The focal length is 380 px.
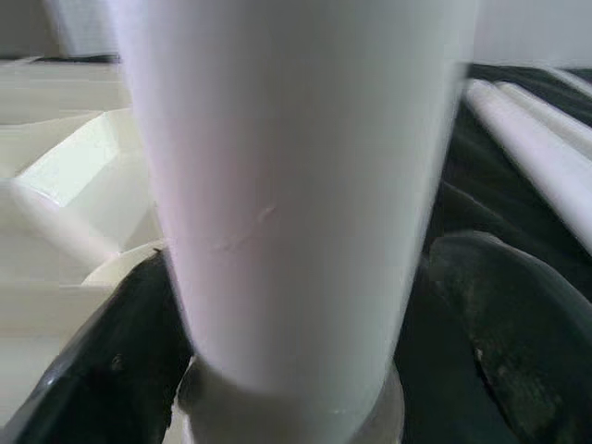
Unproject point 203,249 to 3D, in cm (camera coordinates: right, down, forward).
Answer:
(-1.4, 0.5, 5.7)

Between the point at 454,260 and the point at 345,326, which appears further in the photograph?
the point at 454,260

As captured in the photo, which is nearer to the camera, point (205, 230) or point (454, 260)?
point (205, 230)

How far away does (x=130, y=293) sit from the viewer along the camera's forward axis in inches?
2.63

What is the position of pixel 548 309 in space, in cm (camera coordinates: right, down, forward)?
(4.3, 1.6, 6.4)

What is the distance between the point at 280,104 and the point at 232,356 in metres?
0.042

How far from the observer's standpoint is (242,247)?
0.054m

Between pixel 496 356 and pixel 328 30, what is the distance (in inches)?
2.54

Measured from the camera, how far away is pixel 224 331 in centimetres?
6.2

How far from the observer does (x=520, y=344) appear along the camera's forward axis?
0.065m

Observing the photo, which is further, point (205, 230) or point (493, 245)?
point (493, 245)

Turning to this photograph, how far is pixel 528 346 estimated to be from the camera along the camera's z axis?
6.4cm

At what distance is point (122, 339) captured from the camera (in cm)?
6.1

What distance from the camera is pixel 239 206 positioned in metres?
0.053

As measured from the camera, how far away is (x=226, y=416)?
0.070 metres

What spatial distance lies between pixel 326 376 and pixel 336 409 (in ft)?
0.033

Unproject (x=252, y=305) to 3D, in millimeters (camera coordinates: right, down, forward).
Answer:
(-7, 13, 57)

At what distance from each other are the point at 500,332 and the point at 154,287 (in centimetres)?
6.5

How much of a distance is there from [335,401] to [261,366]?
16mm

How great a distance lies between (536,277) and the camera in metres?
0.068

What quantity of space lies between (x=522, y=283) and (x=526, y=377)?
0.64 inches
